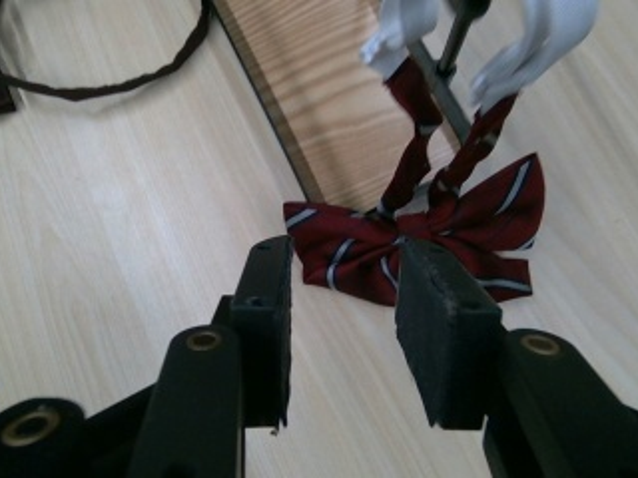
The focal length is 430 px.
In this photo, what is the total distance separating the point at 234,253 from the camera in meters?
0.265

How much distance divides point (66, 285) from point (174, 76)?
151 millimetres

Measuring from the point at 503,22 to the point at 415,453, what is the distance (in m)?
0.268

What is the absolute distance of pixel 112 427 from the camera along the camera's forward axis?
6.1 cm

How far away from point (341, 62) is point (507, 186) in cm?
12.8

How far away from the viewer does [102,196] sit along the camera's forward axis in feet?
0.890

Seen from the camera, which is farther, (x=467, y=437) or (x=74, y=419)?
(x=467, y=437)

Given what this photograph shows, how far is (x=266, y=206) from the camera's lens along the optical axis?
0.267 m

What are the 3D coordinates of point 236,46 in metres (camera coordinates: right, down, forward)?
(-0.052, -0.121, 0.270)

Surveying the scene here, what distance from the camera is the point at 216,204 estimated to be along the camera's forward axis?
0.880 feet

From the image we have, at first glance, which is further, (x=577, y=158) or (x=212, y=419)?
(x=577, y=158)

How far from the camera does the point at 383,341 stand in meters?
0.257

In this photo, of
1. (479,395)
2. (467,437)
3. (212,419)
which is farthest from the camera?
(467,437)

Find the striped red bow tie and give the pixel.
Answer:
(371, 247)

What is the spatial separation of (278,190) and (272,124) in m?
0.040

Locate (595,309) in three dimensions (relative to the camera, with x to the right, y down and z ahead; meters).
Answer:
(0.159, 0.041, 0.255)

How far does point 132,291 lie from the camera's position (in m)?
0.264

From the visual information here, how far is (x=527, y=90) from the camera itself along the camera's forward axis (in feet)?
0.891
